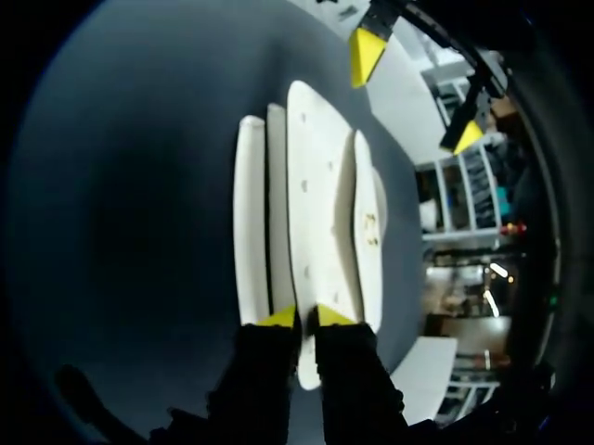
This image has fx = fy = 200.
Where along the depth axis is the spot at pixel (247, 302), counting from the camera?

0.12 m.

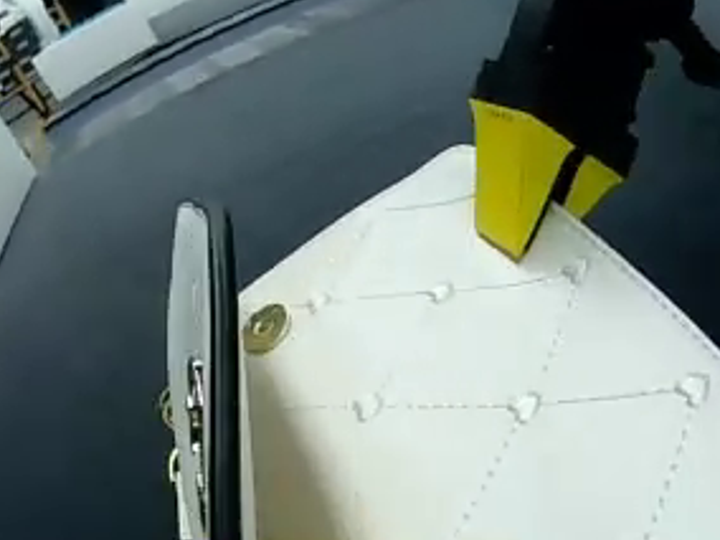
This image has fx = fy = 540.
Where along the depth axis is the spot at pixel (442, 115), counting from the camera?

0.38 m.

